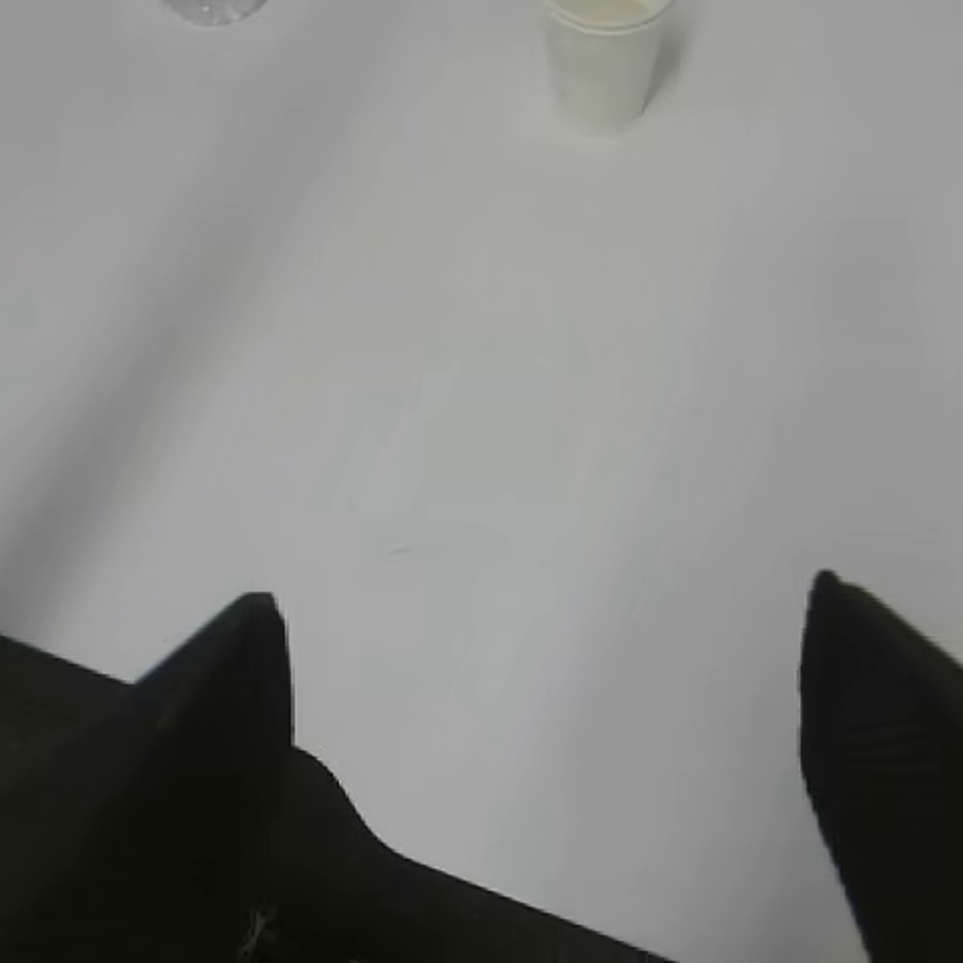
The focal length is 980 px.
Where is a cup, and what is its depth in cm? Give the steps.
Pixel: (604, 55)
Opposite edges: (548, 66), (655, 66)
Size in pixels = 655 - 548 = 107 px
True size ≈ 5.9 cm
Depth = focal length * true size / size in pixels = 980 * 5.9 / 107 = 54.0 cm
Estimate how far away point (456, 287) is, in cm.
53.9
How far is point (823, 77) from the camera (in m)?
0.608
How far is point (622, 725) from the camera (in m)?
0.434
